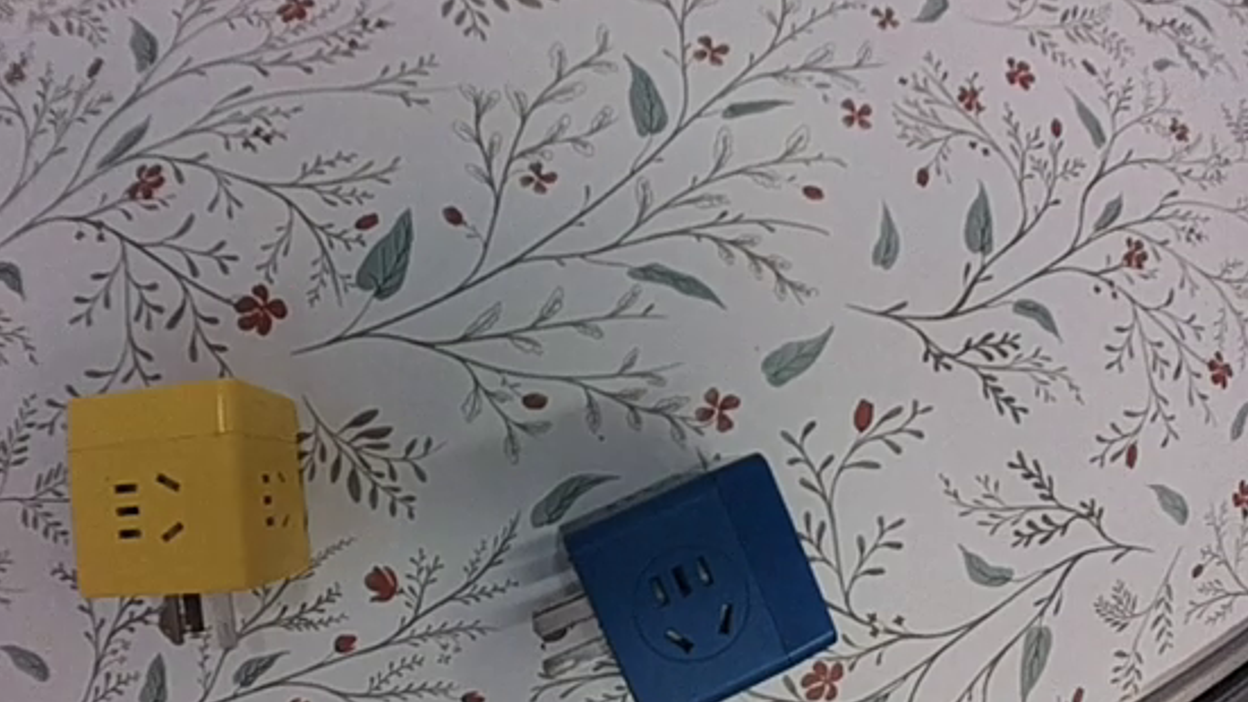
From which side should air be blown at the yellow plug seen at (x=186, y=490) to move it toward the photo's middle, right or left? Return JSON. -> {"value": "left"}
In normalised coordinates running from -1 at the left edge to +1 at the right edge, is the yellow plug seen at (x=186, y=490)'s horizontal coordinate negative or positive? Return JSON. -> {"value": "negative"}
